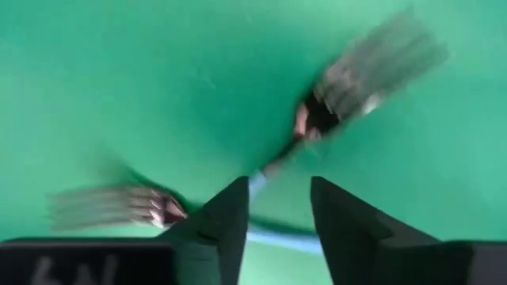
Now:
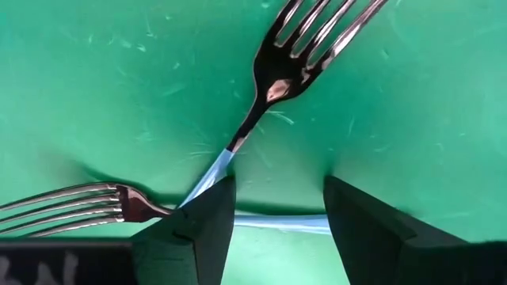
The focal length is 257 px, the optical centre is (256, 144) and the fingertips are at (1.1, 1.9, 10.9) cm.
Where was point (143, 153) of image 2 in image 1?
[185, 165]
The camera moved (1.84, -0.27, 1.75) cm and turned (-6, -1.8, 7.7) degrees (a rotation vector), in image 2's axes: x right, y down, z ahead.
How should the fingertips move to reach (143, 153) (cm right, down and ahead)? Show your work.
Match in image 1: (185, 165)
Lens distortion: small
Without the rotation = (185, 165) rotated by (6, 1.8, -7.7) degrees = (196, 147)
Parallax in x = 196 - 143 = 53 px
Pixels from centre = 196 - 256 = -60 px
Depth = (focal length * move right - pixels from centre * move ahead) / parallax = (257 * 1.84 - (-60) * 1.75) / 53 = (472.88 - (-105)) / 53 = 577.88 / 53 = 10.9 cm
Right of the camera = (x - centre x) * depth / focal length = (143 - 256) * 10.9 / 257 = -4.8 cm
Down from the camera = (y - centre y) * depth / focal length = (153 - 144) * 10.9 / 257 = 0.4 cm
Offset = (right, down, depth) - fingertips = (-4.8, 0.4, 10.9) - (1.1, 1.9, 10.9) = (-5.9, -1.5, 0.0) cm
Between the fingers? no
